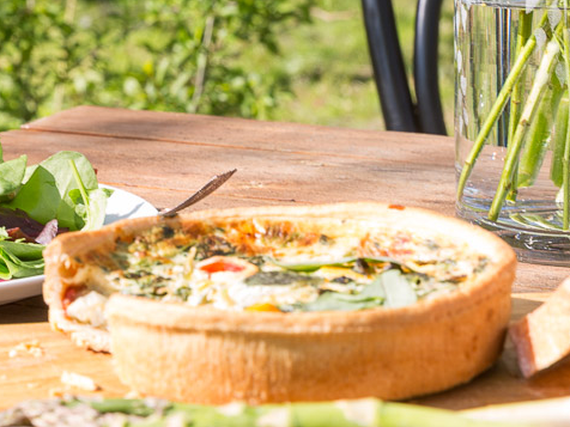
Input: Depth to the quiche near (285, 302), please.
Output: 926 millimetres
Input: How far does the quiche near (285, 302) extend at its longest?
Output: 198 millimetres
